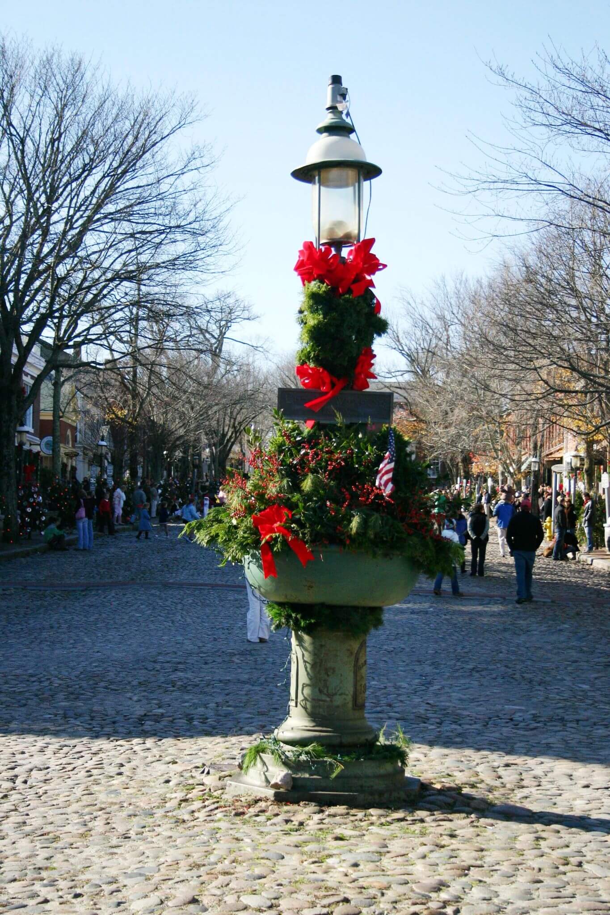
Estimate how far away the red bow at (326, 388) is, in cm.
592.6
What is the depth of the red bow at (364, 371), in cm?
596.5
